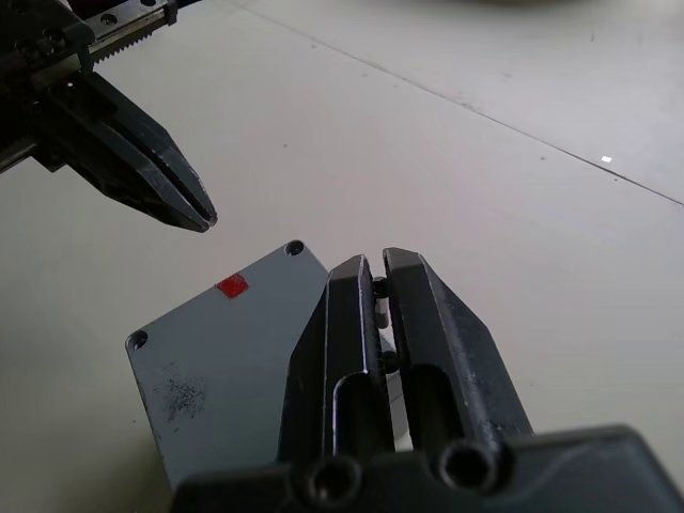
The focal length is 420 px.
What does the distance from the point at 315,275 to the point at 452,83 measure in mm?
232

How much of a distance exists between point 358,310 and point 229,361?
0.080 metres

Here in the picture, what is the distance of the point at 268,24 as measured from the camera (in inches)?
17.41

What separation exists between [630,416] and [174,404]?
17.0 centimetres

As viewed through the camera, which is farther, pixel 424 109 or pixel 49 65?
pixel 424 109

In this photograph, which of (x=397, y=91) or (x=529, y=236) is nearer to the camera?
(x=529, y=236)

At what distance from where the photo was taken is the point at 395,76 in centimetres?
33.9

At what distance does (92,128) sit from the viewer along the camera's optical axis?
5.52 inches

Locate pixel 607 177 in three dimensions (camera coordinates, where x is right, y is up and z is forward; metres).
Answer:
(0.158, 0.046, 0.249)

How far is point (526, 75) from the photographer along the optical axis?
0.309 metres

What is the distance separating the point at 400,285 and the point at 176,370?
0.096 metres

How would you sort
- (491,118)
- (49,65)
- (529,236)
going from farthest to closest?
(491,118)
(529,236)
(49,65)

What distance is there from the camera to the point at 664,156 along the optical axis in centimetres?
24.7

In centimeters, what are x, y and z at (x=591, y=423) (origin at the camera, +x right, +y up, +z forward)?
(9.7, -6.5, 16.2)

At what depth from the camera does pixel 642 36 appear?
324mm

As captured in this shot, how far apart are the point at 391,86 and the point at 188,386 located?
0.280 m

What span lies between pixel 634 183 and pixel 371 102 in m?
0.185

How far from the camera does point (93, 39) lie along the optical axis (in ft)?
0.472

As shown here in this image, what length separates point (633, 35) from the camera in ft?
1.074

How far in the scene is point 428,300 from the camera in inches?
2.88

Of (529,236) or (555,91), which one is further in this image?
(555,91)

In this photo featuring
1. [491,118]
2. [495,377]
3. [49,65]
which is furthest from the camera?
[491,118]

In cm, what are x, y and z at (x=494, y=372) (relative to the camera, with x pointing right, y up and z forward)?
(2.3, -1.8, 6.4)
